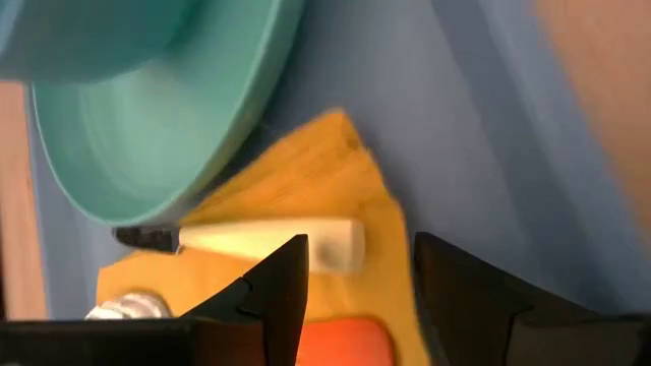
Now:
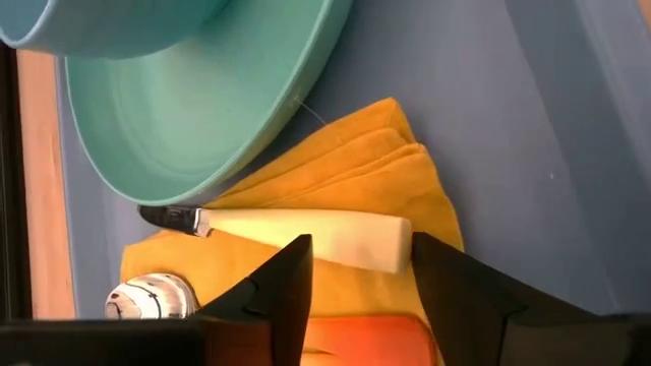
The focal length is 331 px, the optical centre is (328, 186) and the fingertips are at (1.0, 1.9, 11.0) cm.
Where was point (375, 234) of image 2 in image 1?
[332, 238]
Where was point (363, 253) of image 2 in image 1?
[324, 258]
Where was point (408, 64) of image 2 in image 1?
[353, 75]
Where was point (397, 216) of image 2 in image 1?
[350, 219]
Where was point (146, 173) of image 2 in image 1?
[117, 193]
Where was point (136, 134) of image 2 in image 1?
[107, 157]
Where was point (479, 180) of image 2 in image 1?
[423, 182]
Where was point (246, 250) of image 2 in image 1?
[218, 264]
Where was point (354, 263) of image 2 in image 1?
[317, 269]
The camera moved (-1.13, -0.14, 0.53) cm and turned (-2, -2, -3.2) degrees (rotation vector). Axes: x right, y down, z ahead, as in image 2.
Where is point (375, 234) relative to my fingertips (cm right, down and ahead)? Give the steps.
In image 1: (332, 238)
Lens distortion: small
Without the rotation = (332, 238) rotated by (2, 2, 3.2) degrees = (341, 227)
Shift in x = 341 − 375 = -34 px
Pixels from centre = 341 − 328 = 13 px
Depth = (focal length × move right − pixels from centre × move ahead) ÷ shift = (331 × (-1.13) − 13 × 0.53) ÷ (-34) = (-374.03 − 6.89) ÷ (-34) = -380.92 ÷ (-34) = 11.2 cm
Right of the camera = (x − centre x) × depth ÷ focal length = (375 − 328) × 11.2 ÷ 331 = 1.6 cm
Down from the camera = (y − centre y) × depth ÷ focal length = (234 − 186) × 11.2 ÷ 331 = 1.6 cm
From the fingertips = (right, down, depth) − fingertips = (1.6, 1.6, 11.2) − (1.0, 1.9, 11.0) = (0.6, -0.3, 0.2) cm
Between the fingers? yes
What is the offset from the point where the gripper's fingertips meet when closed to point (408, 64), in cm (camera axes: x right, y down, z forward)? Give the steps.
In image 1: (353, 75)
Lens distortion: small
Without the rotation = (353, 75) rotated by (2, 2, 3.2) degrees = (372, 63)
Shift in x = 372 − 408 = -36 px
Pixels from centre = 372 − 328 = 44 px
Depth = (focal length × move right − pixels from centre × move ahead) ÷ shift = (331 × (-1.13) − 44 × 0.53) ÷ (-36) = (-374.03 − 23.32) ÷ (-36) = -397.35 ÷ (-36) = 11.0 cm
Right of the camera = (x − centre x) × depth ÷ focal length = (408 − 328) × 11.0 ÷ 331 = 2.7 cm
Down from the camera = (y − centre y) × depth ÷ focal length = (64 − 186) × 11.0 ÷ 331 = -4.1 cm
From the fingertips = (right, down, depth) − fingertips = (2.7, -4.1, 11.0) − (1.0, 1.9, 11.0) = (1.7, -6.0, 0.0) cm
Between the fingers? no
